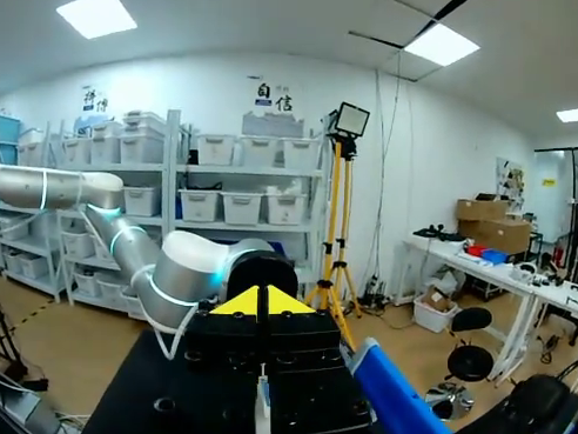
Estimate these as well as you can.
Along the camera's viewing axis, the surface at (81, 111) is 6 feet out.
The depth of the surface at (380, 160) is 8 feet.
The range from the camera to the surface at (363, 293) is 9 feet.
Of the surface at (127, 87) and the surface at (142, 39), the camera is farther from the surface at (127, 87).
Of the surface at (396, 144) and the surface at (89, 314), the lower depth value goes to the surface at (89, 314).
